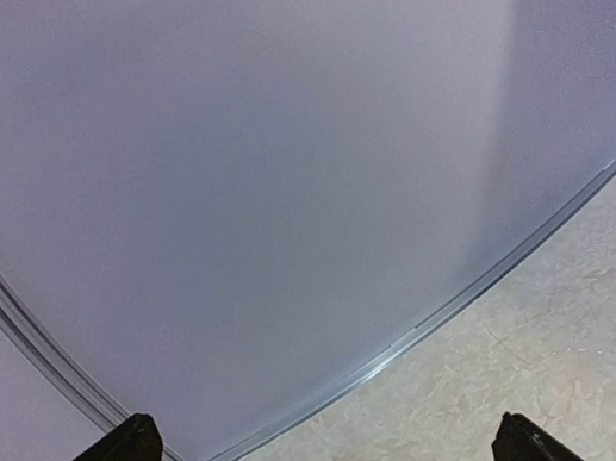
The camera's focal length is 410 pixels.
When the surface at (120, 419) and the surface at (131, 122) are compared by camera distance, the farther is the surface at (120, 419).
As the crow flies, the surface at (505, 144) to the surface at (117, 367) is 60 cm.
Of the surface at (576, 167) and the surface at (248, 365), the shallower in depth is the surface at (248, 365).
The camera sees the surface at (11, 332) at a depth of 36 cm.
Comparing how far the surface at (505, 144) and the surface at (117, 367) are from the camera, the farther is the surface at (505, 144).
